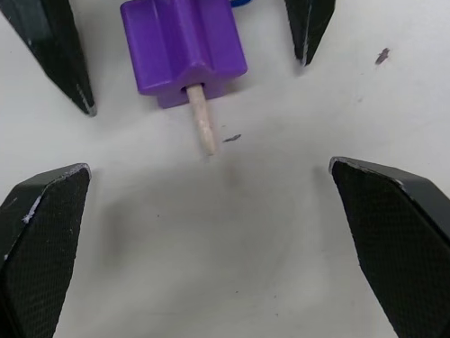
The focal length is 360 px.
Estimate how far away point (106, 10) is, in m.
0.126
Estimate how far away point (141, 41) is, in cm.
10.1
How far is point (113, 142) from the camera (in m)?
0.117
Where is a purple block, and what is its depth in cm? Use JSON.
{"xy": [184, 42], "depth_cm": 9.6}
